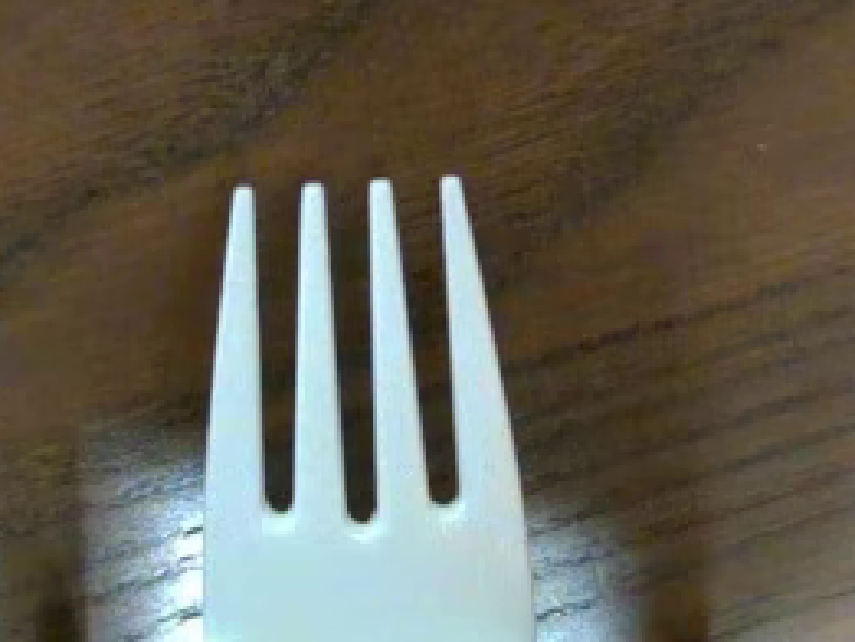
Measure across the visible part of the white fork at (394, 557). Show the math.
True size ≈ 2.4 cm
Edge pixels: (205, 566), (525, 551)
Apparent size = √((525 - 205)² + (566 - 551)²) = 320 px
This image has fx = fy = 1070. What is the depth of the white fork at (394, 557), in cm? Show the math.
Depth = focal length × true size / apparent size = 1070 × 2.4 / 320 = 8.0 cm
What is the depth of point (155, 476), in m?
0.089
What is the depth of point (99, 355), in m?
0.085
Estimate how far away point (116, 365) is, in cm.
8.5
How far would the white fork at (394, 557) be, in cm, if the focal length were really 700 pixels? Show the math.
Depth = focal length × true size / apparent size = 700 × 2.4 / 320 = 5.2 cm
